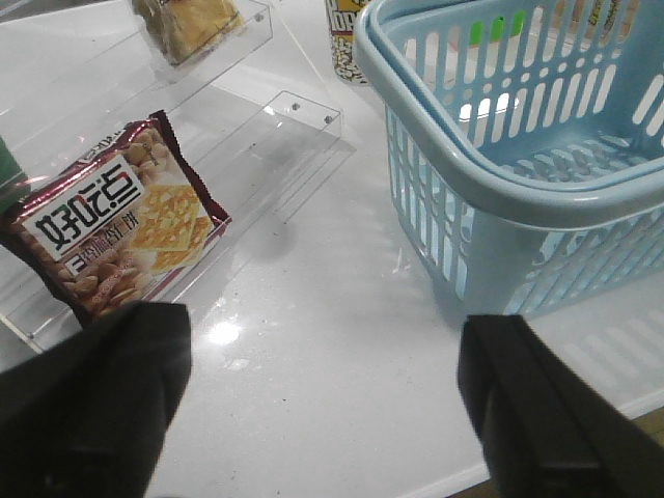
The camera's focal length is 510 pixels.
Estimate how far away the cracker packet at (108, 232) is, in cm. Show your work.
Real span ≈ 13.6 cm
Endpoints: (44, 279), (193, 172)
Span in pixels = √((193 - 44)² + (279 - 172)²) = 183 px
Depth = focal length · real span / span in pixels = 510 · 13.6 / 183 = 37.9 cm
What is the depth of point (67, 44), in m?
0.71
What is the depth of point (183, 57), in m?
0.44
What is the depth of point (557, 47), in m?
0.44
